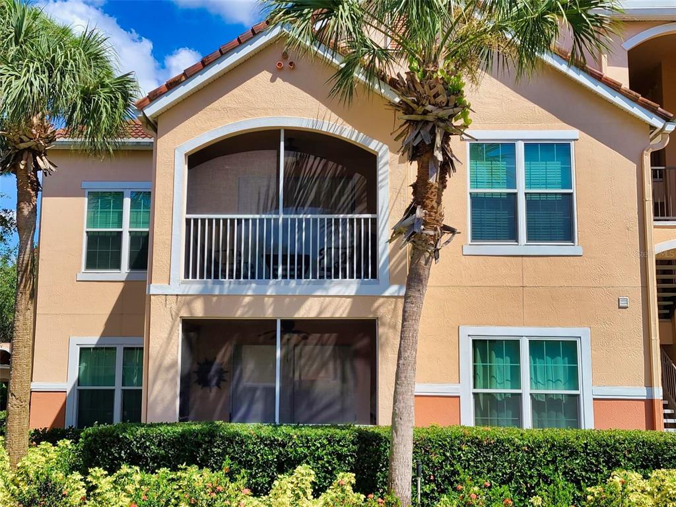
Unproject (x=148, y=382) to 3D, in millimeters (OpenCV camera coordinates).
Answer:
(-3300, 2244, 11031)

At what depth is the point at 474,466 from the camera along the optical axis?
9.48 m

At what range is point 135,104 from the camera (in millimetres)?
11406

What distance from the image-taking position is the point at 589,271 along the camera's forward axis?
11375 mm

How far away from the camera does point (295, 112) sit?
11516mm

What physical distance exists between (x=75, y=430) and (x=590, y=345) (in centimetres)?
1045

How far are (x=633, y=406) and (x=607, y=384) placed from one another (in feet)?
1.86

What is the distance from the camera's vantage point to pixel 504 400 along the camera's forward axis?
36.5 feet

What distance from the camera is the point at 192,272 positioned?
11.6 meters

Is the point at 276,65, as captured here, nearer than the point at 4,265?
Yes

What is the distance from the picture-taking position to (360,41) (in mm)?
9086

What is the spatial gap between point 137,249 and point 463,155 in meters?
7.56

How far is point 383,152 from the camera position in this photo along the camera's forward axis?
11352 mm

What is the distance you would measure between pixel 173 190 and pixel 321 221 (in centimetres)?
271

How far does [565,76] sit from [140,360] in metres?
10.5

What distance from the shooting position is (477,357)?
11281mm

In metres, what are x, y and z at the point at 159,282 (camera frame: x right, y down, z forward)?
(-3.15, 0.52, 11.20)

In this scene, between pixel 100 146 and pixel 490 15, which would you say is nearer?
pixel 490 15

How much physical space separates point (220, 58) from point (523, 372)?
7.71 m

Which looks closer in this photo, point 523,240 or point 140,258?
point 523,240

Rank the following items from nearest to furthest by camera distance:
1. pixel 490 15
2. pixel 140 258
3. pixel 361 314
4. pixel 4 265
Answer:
1. pixel 490 15
2. pixel 361 314
3. pixel 140 258
4. pixel 4 265

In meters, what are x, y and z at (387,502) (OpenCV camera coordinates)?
(0.63, 3.17, 8.10)

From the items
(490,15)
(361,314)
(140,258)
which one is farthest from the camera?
(140,258)
